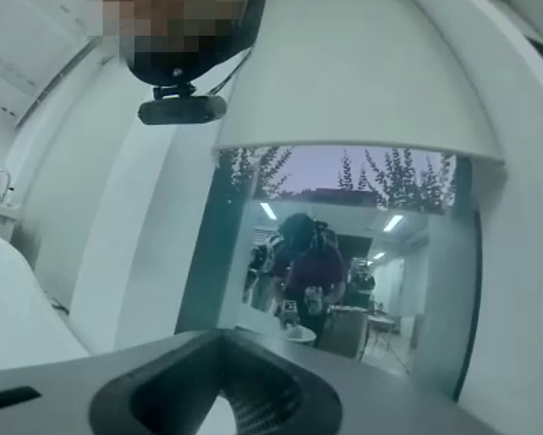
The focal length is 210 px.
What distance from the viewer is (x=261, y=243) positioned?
738 millimetres

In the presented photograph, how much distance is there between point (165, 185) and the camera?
1.332 feet

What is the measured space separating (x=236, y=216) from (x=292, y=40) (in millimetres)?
722

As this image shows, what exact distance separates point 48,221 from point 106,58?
6.253ft

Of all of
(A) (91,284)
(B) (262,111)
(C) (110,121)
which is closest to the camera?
(A) (91,284)

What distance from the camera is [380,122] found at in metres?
0.478

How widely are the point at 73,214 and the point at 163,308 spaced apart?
2.464ft

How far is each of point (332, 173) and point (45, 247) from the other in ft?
4.552

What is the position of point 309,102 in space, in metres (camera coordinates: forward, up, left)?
(0.547, 0.320, -0.114)

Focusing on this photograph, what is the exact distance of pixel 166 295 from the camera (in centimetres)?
43.2

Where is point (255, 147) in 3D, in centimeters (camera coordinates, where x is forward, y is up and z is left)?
(54.9, 19.1, 3.9)

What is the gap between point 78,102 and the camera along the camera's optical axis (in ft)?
4.114

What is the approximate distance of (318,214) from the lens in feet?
2.296

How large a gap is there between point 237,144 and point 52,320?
673mm

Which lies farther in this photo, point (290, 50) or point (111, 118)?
point (111, 118)

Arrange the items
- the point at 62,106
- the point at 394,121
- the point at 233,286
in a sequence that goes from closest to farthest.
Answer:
the point at 394,121, the point at 233,286, the point at 62,106

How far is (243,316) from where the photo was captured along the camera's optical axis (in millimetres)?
683

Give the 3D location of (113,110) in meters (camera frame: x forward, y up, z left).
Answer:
(0.915, 0.655, 0.899)

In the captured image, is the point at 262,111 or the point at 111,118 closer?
the point at 262,111

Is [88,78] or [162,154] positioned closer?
[162,154]

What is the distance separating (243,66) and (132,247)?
29.31 inches

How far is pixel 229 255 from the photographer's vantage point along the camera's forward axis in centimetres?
74.1

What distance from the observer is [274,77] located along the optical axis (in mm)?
618
